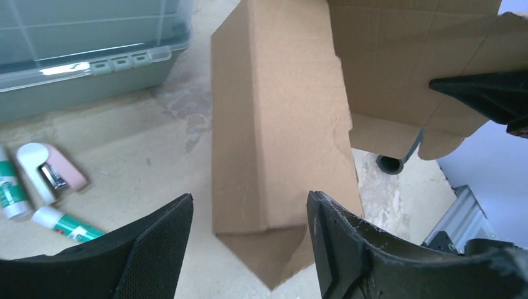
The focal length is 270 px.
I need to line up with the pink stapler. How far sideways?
9.2 inches to the left.
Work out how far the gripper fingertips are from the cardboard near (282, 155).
1.5 inches.
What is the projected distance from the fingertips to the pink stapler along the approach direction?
4.0 inches.
